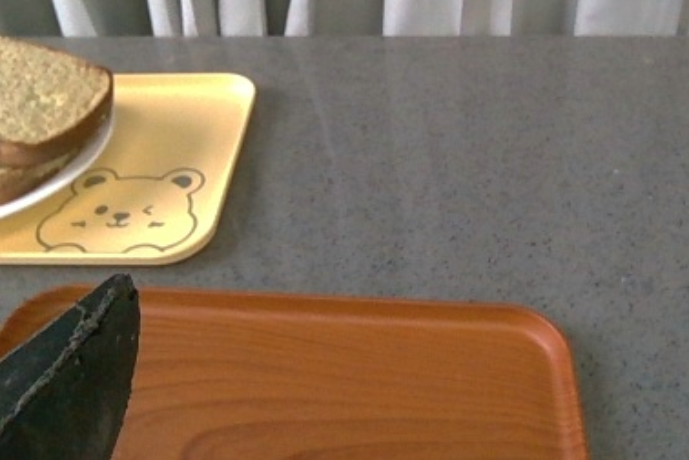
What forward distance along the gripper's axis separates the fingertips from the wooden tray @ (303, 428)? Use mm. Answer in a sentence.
Only counting the approach direction, the wooden tray @ (303, 428) is forward of the fingertip plane by 156 mm.
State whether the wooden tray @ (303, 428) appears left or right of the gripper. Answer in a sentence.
Relative to the gripper, the wooden tray @ (303, 428) is on the left.
